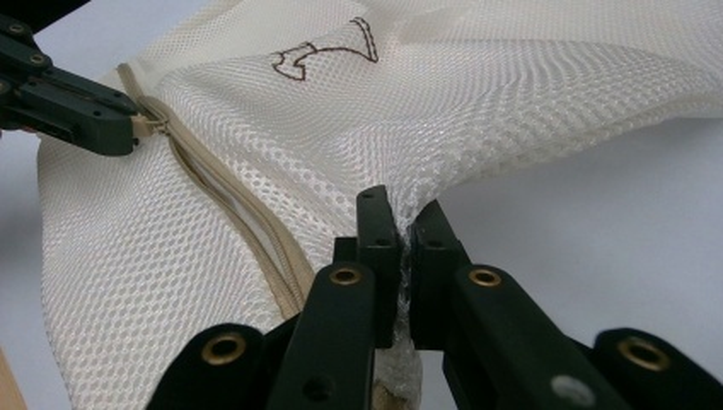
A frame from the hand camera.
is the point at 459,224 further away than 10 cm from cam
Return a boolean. True
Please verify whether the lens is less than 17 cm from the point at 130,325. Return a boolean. True
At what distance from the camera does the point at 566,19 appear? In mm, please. 251 mm.
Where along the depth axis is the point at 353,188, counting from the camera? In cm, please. 13.6 cm.
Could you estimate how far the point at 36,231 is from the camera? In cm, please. 24.6 cm.
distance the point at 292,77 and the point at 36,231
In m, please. 0.200 m.
